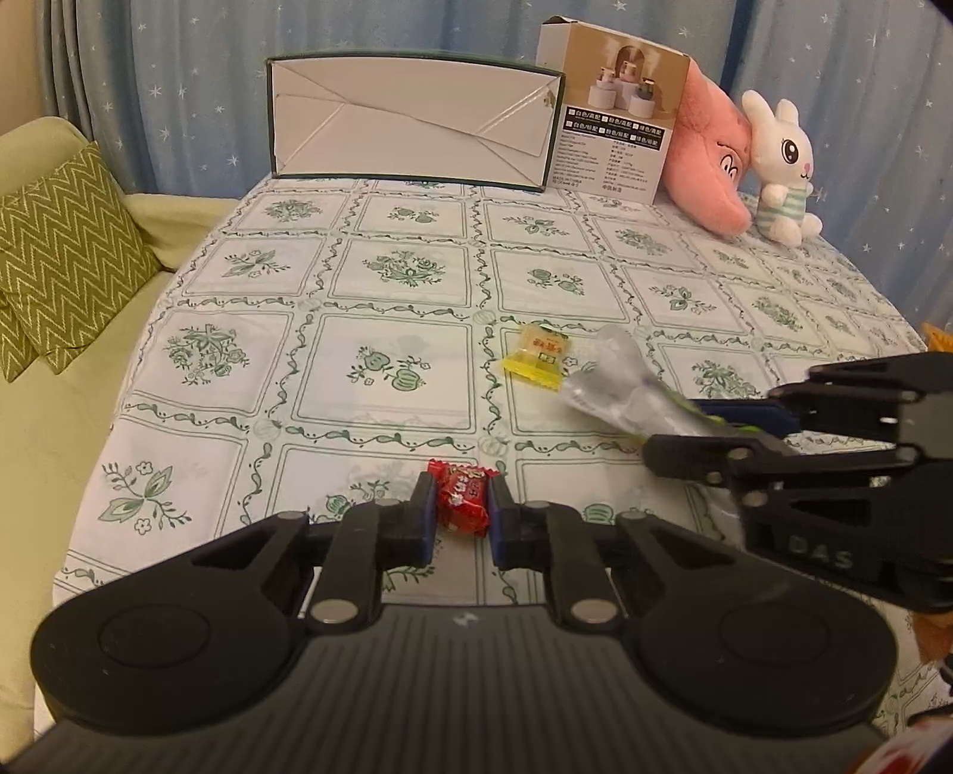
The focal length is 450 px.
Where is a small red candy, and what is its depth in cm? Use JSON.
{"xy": [463, 499], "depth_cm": 14.2}
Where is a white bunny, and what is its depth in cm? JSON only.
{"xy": [781, 173], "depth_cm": 39.0}
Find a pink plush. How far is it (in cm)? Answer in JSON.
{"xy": [715, 173], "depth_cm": 40.1}
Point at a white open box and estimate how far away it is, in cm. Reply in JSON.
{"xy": [411, 134], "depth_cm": 37.5}
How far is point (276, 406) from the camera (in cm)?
19.9
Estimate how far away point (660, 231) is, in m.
0.40
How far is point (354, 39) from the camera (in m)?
0.60
